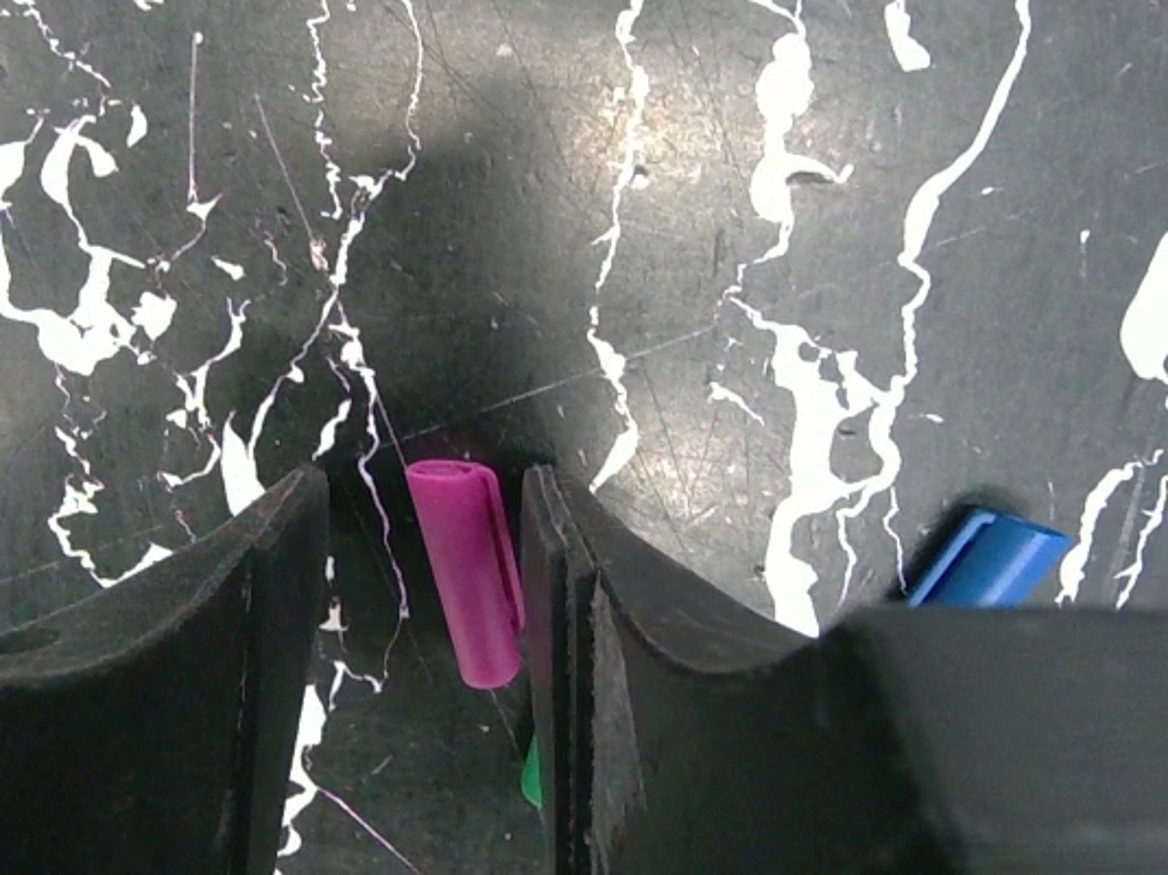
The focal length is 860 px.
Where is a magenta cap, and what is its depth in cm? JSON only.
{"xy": [457, 498], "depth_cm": 14.4}
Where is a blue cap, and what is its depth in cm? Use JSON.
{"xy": [996, 561], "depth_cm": 14.5}
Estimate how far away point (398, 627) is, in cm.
15.9
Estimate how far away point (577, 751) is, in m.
0.095
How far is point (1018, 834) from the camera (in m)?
0.030
